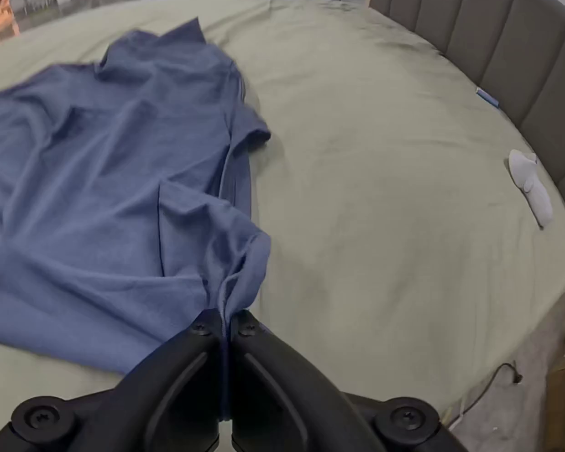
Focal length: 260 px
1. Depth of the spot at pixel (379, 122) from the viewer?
Roughly 296 millimetres.
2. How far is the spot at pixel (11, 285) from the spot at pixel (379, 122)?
Roughly 400 millimetres.
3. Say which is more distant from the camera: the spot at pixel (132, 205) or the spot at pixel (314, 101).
The spot at pixel (314, 101).
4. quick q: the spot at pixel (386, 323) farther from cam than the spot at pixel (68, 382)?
Yes.
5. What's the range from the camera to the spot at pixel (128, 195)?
Roughly 165 millimetres.
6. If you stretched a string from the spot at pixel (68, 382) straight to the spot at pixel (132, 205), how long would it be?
Roughly 130 millimetres.
